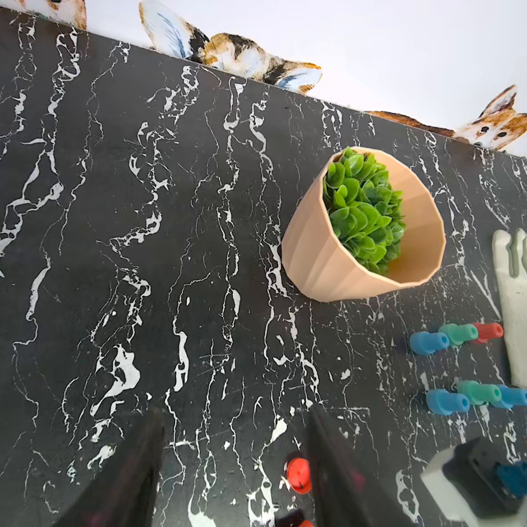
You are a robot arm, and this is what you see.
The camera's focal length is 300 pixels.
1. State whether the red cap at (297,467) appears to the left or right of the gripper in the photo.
right
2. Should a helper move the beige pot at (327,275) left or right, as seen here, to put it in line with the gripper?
left
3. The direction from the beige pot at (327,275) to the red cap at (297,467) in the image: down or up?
down
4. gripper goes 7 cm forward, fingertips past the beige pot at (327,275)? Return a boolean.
false
